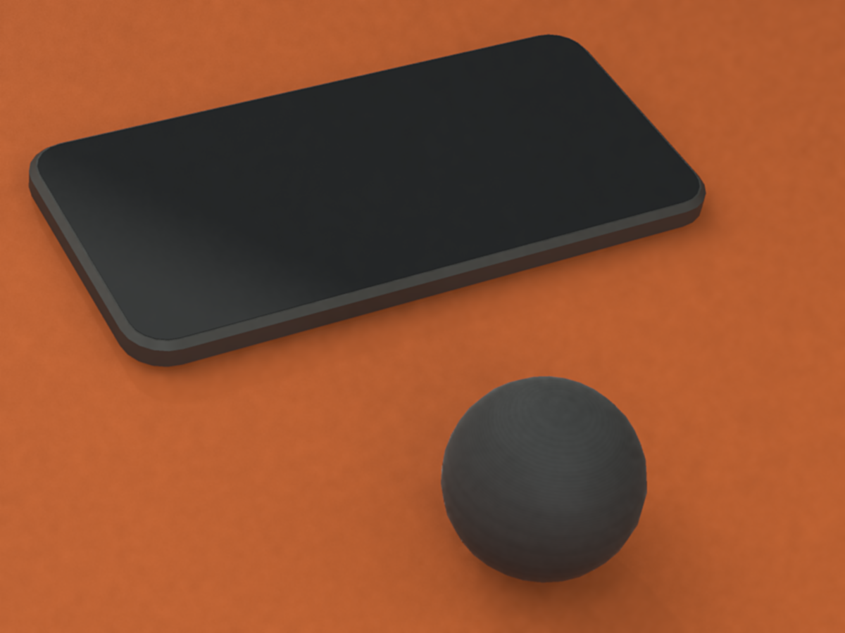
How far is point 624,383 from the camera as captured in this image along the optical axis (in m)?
0.523

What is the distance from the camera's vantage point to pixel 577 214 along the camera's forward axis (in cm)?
55.2

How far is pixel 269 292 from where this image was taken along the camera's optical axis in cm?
51.8

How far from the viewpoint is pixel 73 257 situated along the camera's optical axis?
20.62 inches

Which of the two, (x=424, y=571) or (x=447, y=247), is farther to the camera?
(x=447, y=247)

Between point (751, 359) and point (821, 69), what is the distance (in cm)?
12.3

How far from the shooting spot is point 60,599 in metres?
0.457

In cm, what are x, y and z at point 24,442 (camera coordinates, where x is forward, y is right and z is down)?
(48.6, -8.6, 2.7)

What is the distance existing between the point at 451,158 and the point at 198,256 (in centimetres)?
7.5

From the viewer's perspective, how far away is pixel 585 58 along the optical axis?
599 millimetres

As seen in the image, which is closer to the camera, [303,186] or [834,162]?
[303,186]

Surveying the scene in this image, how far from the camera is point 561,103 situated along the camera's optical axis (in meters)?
0.584

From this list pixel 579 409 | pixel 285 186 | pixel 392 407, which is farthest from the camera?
pixel 285 186

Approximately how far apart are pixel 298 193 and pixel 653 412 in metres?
0.102

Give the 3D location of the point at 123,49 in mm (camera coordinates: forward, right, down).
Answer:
(591, -78, -70)

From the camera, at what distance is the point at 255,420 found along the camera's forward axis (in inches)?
19.67

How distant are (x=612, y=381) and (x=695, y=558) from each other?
54 mm
